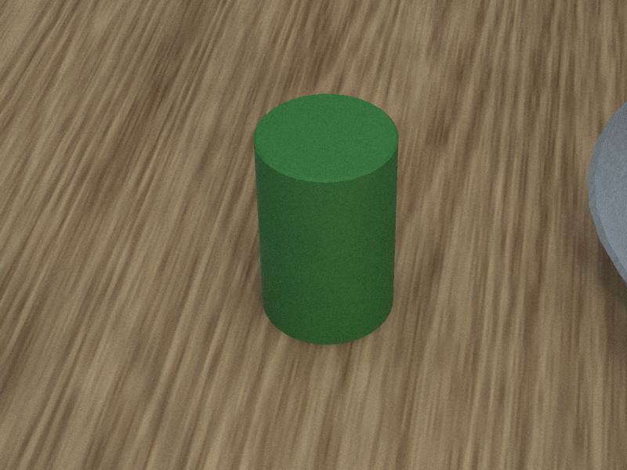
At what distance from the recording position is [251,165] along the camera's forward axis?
655 millimetres

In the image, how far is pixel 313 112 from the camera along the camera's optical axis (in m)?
0.54

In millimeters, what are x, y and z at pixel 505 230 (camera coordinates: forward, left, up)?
(617, -86, 2)

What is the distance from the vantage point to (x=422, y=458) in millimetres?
520

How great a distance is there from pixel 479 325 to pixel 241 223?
122 millimetres

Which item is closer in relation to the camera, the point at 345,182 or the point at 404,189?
the point at 345,182

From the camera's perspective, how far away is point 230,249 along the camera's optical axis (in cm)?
61.0

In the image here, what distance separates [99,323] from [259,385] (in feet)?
0.25

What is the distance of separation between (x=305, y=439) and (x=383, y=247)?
0.267ft

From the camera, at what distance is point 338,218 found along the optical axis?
519 millimetres

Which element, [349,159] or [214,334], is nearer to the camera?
[349,159]

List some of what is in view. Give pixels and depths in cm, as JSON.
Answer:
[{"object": "cylinder", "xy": [327, 216], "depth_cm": 51.8}]

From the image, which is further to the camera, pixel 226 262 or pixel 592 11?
pixel 592 11

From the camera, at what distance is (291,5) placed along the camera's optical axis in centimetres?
76.1

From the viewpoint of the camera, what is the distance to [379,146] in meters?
0.52

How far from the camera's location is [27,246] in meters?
0.61

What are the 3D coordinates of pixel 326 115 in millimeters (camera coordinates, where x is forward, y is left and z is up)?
(537, -5, 47)
